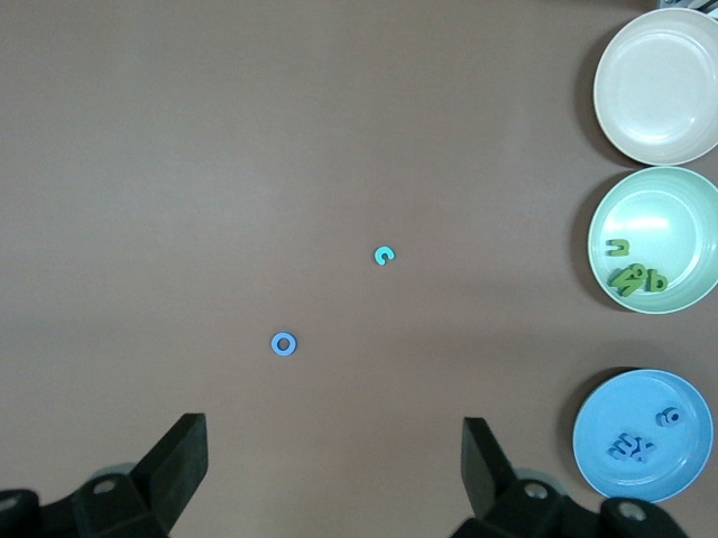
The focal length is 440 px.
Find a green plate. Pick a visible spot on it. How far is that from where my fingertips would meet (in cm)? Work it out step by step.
Where the fingertips would meet: pixel (335, 438), depth ~ 16.4 cm
Green plate: pixel (654, 223), depth ~ 59.3 cm
Ahead = object depth - fingertip depth = 59.3 - 16.4 = 42.9 cm
Right of the fingertips ~ 41.2 cm
Down from the fingertips ~ -13.1 cm
Distance = sqrt(ahead**2 + right**2 + down**2) = sqrt(42.9**2 + 41.2**2 + (-13.1)**2) = 60.9 cm
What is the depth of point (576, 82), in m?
0.58
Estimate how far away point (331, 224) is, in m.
0.59
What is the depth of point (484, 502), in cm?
12.1
